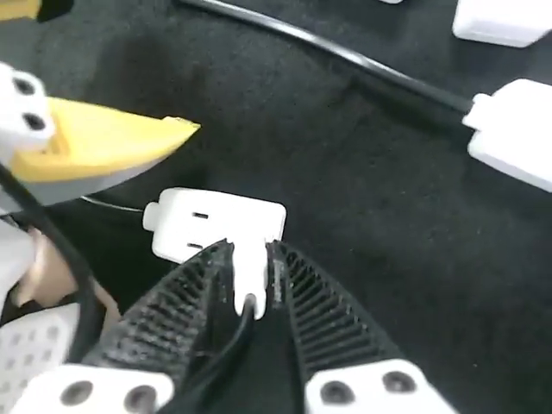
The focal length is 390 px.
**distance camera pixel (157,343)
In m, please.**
0.087 meters

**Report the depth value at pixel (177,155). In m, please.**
0.172 meters

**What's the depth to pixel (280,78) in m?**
0.165 meters

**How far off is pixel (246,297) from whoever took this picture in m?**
0.120 meters

